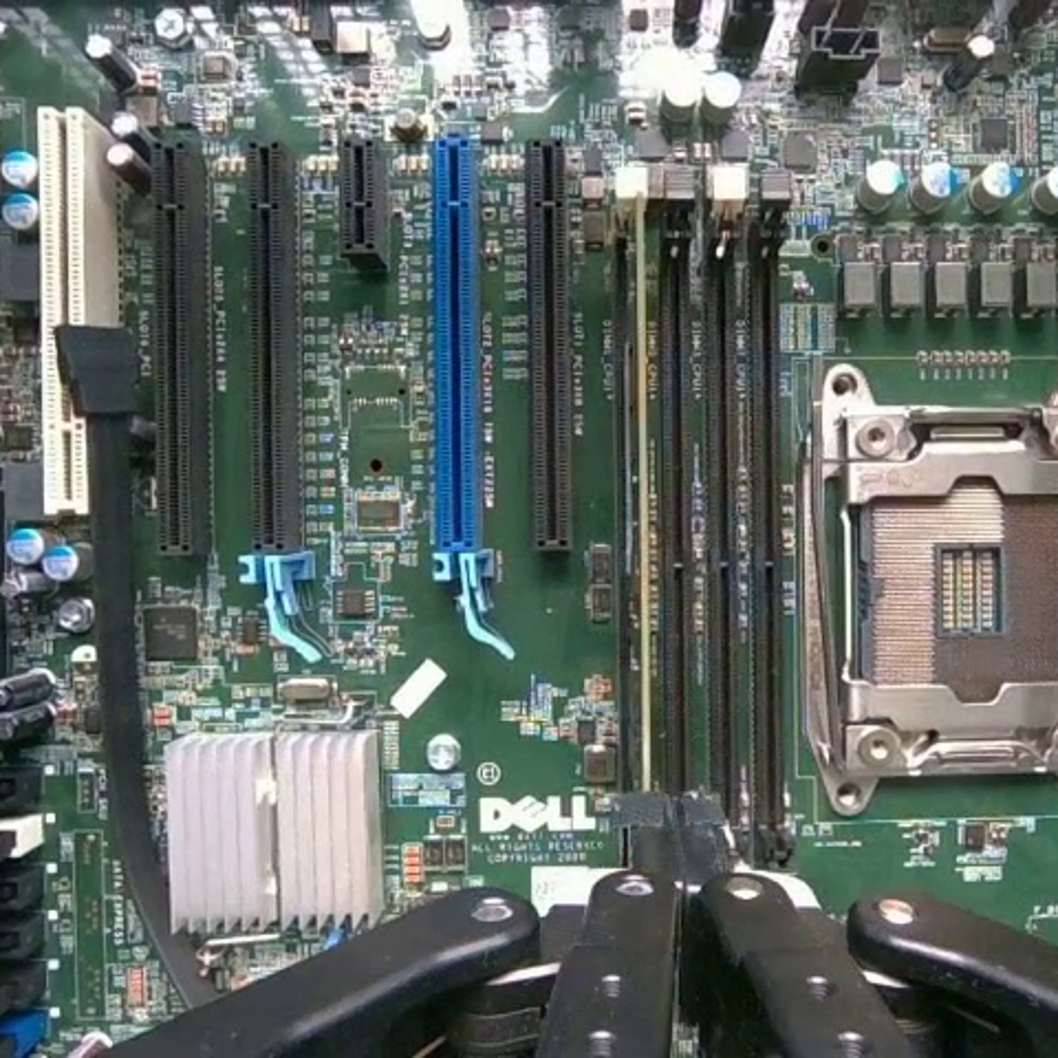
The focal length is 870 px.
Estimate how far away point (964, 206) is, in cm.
20.0
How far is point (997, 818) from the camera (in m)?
0.201
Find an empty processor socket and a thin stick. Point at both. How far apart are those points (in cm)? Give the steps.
Empty processor socket: pixel (968, 585), depth ≈ 19.8 cm
Thin stick: pixel (642, 486), depth ≈ 17.8 cm
Difference in the image plane ≈ 7.8 cm
Depth difference = 19.8 - 17.8 = 2.0 cm
Total distance = √(difference in the image plane² + depth difference²) = √(7.8² + 2.0²) = 8.1 cm
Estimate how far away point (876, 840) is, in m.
0.201
